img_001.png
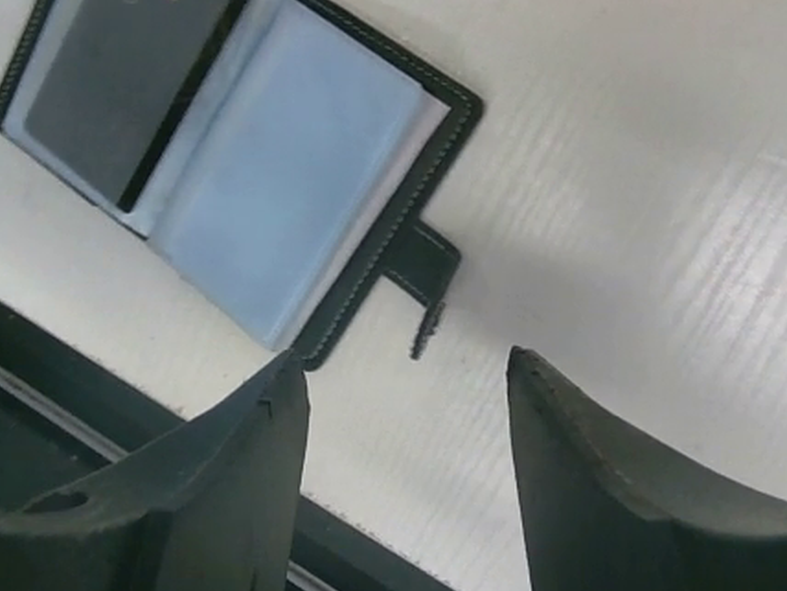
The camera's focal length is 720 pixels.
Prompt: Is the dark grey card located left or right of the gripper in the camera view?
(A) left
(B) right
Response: A

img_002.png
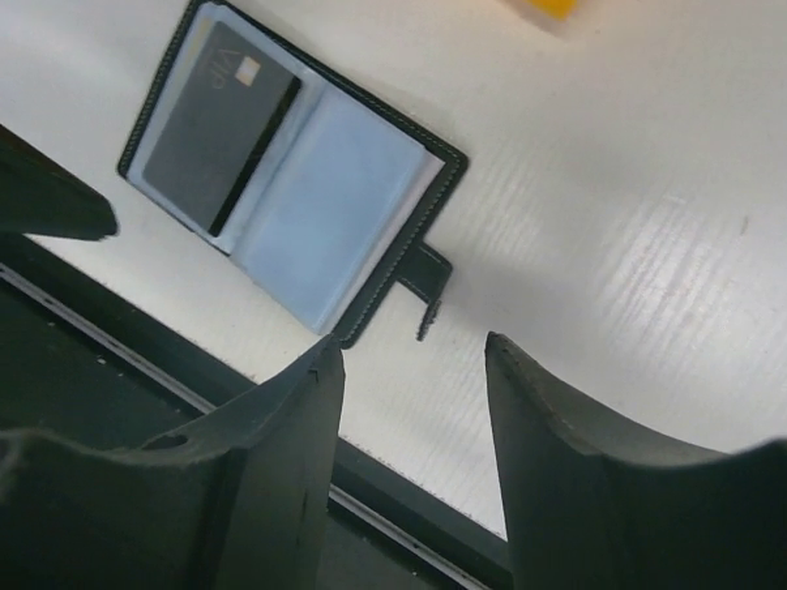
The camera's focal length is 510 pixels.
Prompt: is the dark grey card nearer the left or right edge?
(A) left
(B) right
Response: A

